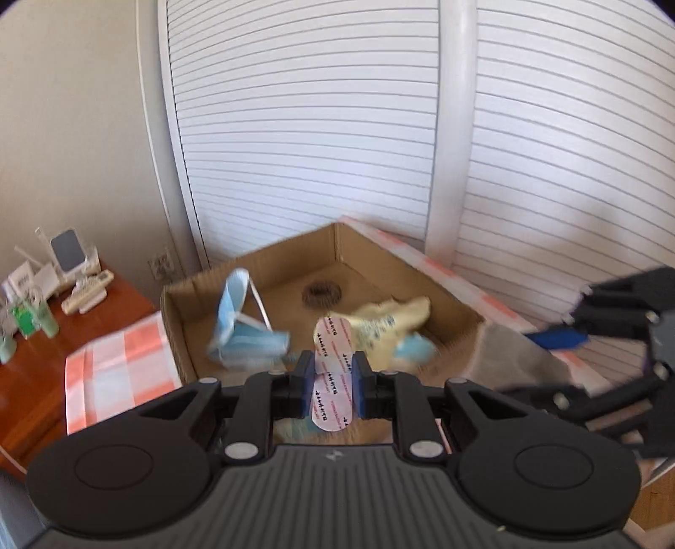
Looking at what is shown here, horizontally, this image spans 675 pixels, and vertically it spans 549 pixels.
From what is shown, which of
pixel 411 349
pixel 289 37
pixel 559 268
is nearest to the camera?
pixel 411 349

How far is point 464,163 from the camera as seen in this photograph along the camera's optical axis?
0.387 metres

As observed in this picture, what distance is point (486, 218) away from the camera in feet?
1.358

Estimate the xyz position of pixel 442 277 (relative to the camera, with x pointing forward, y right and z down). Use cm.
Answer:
(43.4, 15.7, -0.8)

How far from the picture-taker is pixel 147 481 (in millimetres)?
44

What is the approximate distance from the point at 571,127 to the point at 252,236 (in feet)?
2.423

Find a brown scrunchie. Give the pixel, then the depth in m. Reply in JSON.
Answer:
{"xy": [322, 294], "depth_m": 0.378}

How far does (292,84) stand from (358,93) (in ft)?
0.451

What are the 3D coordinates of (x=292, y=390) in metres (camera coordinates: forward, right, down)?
(0.104, -0.014, 0.037)

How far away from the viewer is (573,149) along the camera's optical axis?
28.5 cm

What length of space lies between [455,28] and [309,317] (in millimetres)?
419

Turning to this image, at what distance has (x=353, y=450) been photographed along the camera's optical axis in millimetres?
60

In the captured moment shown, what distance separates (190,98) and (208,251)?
1.641ft

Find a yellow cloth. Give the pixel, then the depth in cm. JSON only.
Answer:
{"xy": [392, 321], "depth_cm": 31.5}

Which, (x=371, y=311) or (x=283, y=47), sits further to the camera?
(x=283, y=47)

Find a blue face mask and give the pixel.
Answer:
(241, 325)

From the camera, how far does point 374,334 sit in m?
0.315

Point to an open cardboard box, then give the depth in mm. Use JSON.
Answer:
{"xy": [338, 249], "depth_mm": 447}

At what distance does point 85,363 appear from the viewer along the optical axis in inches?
12.39

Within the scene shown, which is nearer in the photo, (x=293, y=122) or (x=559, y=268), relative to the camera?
(x=559, y=268)

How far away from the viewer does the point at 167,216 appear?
87.2cm
